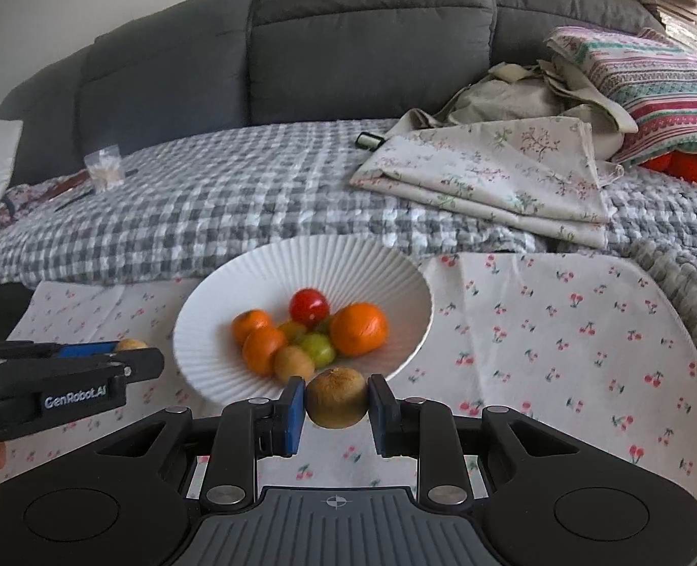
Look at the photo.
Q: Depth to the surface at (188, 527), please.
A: 4.6 centimetres, roughly.
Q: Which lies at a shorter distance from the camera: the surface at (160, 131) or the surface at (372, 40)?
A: Going with the surface at (372, 40).
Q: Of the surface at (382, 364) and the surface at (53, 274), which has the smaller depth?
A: The surface at (382, 364), by the look of it.
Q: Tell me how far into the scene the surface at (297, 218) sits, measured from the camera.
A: That's 41.3 centimetres.
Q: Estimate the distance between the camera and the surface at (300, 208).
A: That's 42.0 centimetres.
